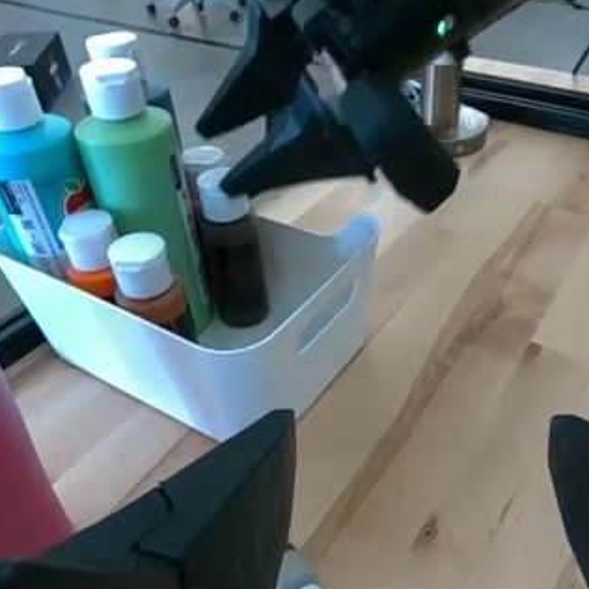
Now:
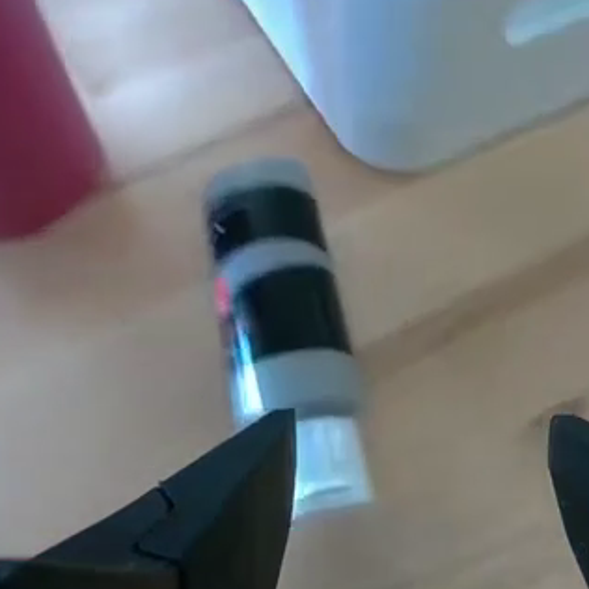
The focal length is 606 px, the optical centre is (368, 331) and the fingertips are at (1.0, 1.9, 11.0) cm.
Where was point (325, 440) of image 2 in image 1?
out of view
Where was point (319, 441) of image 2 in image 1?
out of view
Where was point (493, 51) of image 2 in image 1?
[292, 364]
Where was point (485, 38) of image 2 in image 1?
[287, 361]
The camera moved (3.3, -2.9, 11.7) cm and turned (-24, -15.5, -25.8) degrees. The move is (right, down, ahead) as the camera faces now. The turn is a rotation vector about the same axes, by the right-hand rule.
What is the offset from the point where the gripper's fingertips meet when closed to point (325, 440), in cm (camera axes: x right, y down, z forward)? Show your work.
Same point in image 1: out of view, so can't triangulate
Depth by eye ≈ 14.3 cm
Right of the camera = (x - centre x) · depth / focal length = (325 - 368) · 14.3 / 606 = -1.0 cm
Down from the camera = (y - centre y) · depth / focal length = (440 - 331) · 14.3 / 606 = 2.6 cm
From the fingertips = (right, down, depth) - fingertips = (-1.0, 2.6, 14.3) - (1.0, 1.9, 11.0) = (-2.0, 0.7, 3.3) cm
Between the fingers? no
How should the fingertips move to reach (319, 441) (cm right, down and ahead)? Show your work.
Same point in image 1: out of view, so can't triangulate
Depth by eye ≈ 14.3 cm
Right of the camera = (x - centre x) · depth / focal length = (319 - 368) · 14.3 / 606 = -1.2 cm
Down from the camera = (y - centre y) · depth / focal length = (441 - 331) · 14.3 / 606 = 2.6 cm
From the fingertips = (right, down, depth) - fingertips = (-1.2, 2.6, 14.3) - (1.0, 1.9, 11.0) = (-2.2, 0.7, 3.3) cm
Between the fingers? no
